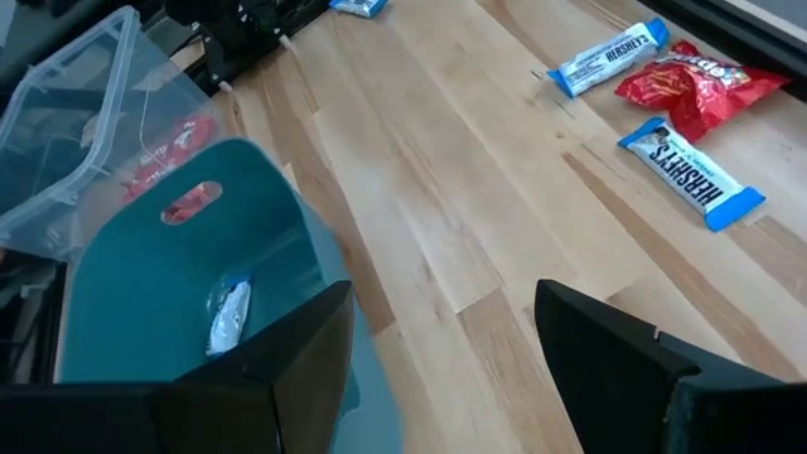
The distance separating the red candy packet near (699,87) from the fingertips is 28.1cm.
